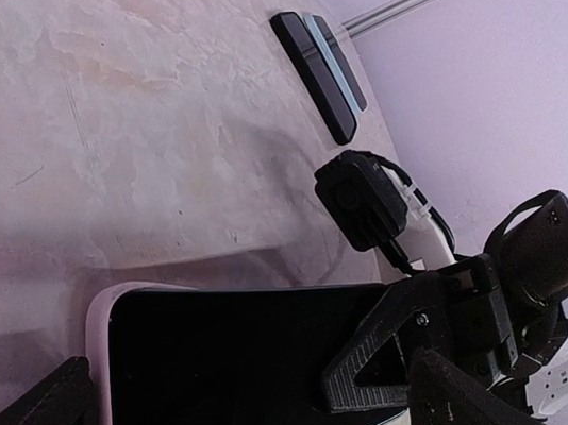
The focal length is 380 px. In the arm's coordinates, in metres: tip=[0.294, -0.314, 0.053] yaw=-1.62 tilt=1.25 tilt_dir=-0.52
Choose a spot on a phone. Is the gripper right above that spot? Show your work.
Phone: at (307, 60)
Spot straight below the gripper: (184, 381)
Error right in the image ≈ 0.140 m
Error up in the image ≈ 0.291 m
Image right, in the arm's axes = (cos(yaw), sin(yaw)) = (cos(-1.62), sin(-1.62)) = (-0.049, -0.999)
Image up, in the arm's axes = (-sin(yaw), cos(yaw)) = (0.999, -0.049)
Move = error right * image right + error up * image up = 0.140 * (-0.049, -0.999) + 0.291 * (0.999, -0.049) = (0.284, -0.154) m
Target = tip + move = (0.294, -0.314) + (0.284, -0.154) = (0.578, -0.468) m
Length of the move = sqrt(0.284^2 + (-0.154)^2) = 0.323 m
Lined up (within 0.02 m)? 0.323 >= 0.02, so no
